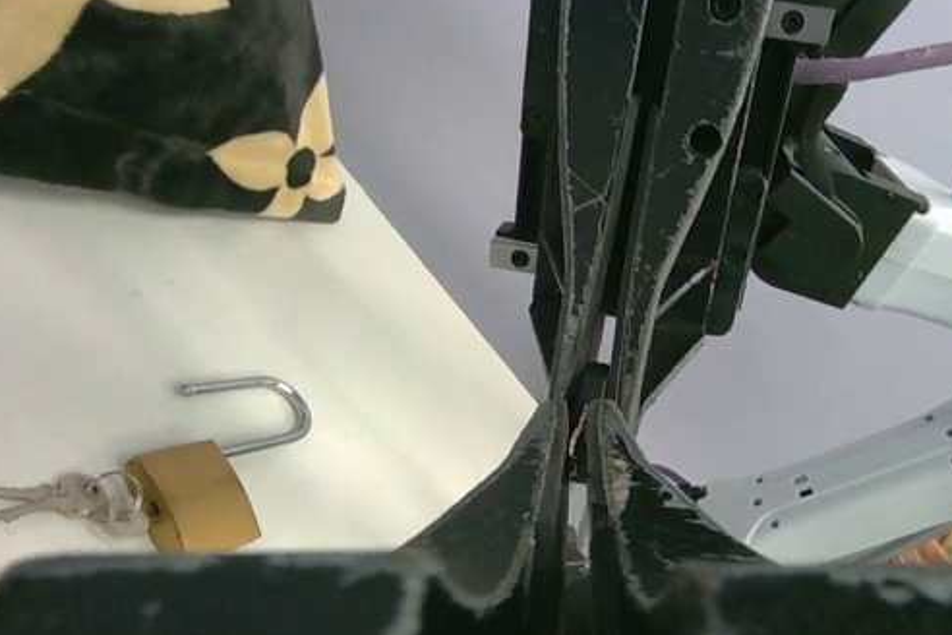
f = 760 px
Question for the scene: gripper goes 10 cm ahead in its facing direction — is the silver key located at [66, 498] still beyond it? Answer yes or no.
No
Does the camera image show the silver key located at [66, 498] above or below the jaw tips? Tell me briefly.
The silver key located at [66, 498] appears below the jaw tips in the camera image.
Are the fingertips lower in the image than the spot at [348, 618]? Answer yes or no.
No.
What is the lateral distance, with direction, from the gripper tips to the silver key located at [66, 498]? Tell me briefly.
Roughly 21.7 cm to the left.
